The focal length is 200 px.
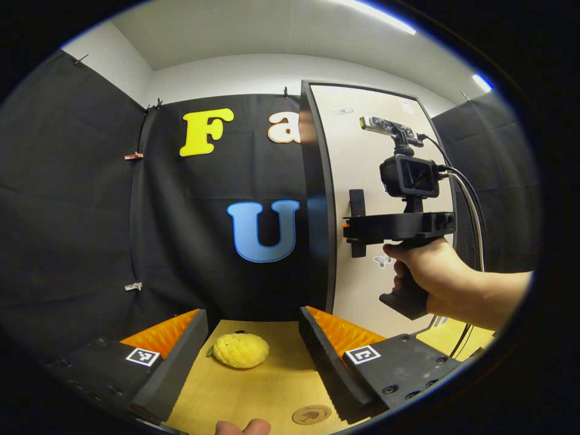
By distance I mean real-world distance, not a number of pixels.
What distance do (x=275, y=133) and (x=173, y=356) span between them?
1024 mm

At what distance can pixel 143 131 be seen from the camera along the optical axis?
0.753 metres

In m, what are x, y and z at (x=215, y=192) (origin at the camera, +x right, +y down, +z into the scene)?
(-0.335, -0.132, 0.829)

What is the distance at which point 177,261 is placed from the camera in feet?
2.519

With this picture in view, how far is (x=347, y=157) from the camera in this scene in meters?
0.399

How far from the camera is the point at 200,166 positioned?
0.823 m

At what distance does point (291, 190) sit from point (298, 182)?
0.056 metres

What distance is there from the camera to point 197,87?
2.824 ft

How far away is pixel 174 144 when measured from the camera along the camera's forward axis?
2.621 ft

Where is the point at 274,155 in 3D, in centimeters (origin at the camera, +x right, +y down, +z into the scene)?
(-6.6, -34.2, 89.5)

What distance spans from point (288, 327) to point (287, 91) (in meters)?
1.446

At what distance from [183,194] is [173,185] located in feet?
0.237

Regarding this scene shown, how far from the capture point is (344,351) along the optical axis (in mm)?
81

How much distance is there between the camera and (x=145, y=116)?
765mm

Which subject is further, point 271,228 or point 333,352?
point 271,228

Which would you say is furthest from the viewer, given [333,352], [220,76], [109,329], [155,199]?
[220,76]

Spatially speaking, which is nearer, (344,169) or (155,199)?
(344,169)

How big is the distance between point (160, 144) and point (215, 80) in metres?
0.626

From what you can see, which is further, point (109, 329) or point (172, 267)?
point (172, 267)

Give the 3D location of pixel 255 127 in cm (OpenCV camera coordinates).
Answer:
(-15.5, -52.8, 89.0)

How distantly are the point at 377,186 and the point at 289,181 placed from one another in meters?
0.544

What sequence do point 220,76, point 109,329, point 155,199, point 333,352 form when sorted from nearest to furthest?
point 333,352
point 109,329
point 155,199
point 220,76

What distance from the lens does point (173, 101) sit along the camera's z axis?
829 millimetres
